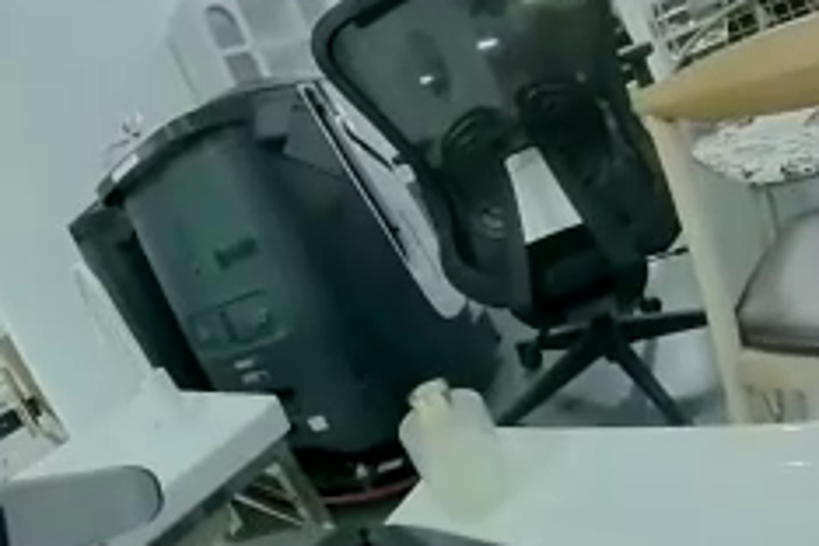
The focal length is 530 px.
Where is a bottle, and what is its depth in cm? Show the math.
Pixel: (453, 442)
Opposite edges: (418, 467), (496, 427)
Span in pixels = sqrt((496 - 418)^2 + (467 - 427)^2) = 88 px
True span ≈ 6.4 cm
Depth = focal length * true span / span in pixels = 530 * 6.4 / 88 = 38.5 cm
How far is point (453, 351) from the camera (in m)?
1.415
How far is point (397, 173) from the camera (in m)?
1.473
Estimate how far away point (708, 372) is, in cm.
110.1
